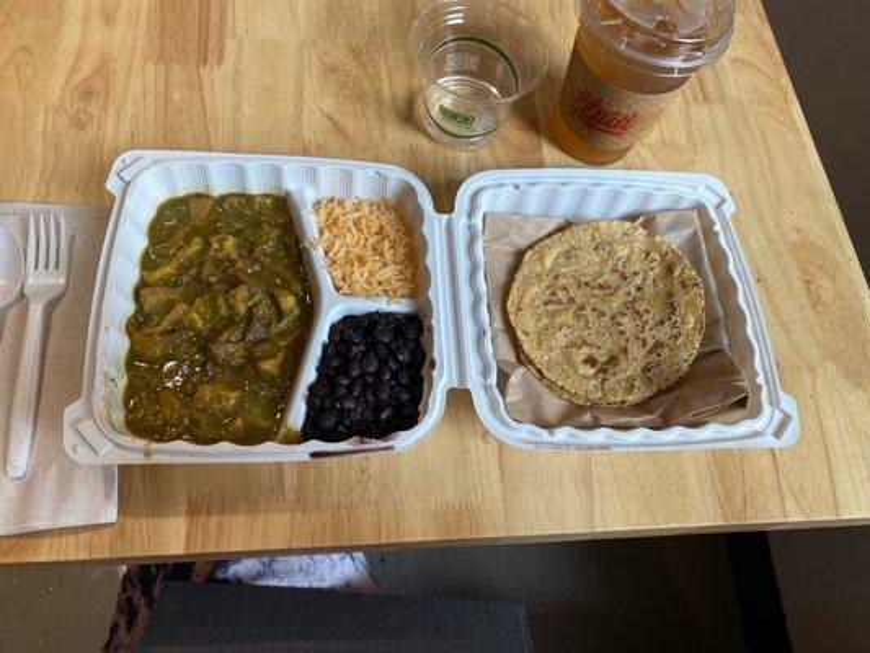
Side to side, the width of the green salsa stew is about 0.113 m.
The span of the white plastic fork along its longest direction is 0.173 m.
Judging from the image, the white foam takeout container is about 0.445 m long.
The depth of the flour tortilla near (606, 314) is 0.703 m.
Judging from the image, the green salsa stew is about 0.164 m long.
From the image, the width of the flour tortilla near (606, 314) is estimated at 0.139 m.
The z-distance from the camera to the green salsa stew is 0.654 m.
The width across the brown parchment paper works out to 0.160 m.
